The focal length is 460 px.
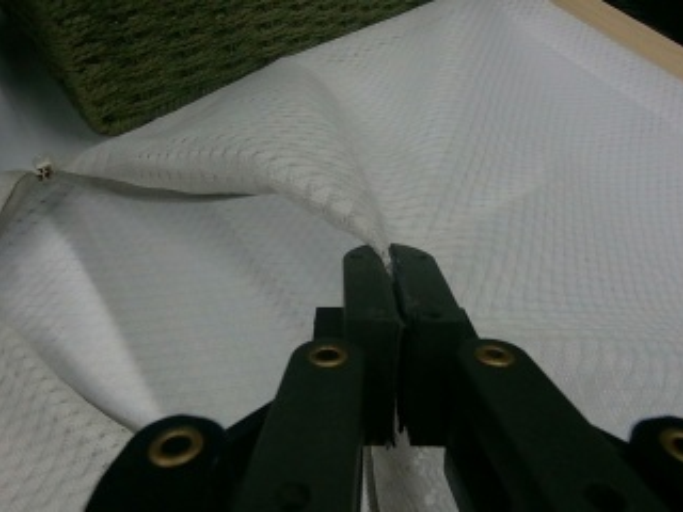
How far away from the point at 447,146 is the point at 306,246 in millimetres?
113

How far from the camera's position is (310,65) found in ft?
1.03

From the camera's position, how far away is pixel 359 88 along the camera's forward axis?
0.31 m

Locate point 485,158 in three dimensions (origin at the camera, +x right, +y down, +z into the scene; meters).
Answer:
(0.087, -0.059, 0.279)

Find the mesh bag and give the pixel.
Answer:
(579, 193)

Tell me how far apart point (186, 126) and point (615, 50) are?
31.8cm

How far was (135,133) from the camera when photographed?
0.28 meters

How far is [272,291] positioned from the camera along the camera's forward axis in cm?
22.2

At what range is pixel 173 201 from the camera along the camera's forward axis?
0.802 ft

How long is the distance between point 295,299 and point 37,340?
0.12m

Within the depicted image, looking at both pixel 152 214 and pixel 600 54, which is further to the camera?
pixel 600 54

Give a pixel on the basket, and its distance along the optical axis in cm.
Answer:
[171,52], 26.5 cm

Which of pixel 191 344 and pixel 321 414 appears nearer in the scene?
pixel 321 414

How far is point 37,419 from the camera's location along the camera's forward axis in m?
0.17

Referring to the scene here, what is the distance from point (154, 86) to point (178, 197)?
77 mm

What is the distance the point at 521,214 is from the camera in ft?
0.85

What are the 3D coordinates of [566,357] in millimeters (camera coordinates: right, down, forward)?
(104, 47, 212)

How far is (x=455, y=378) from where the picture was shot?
0.07 m

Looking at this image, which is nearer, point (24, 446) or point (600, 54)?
point (24, 446)
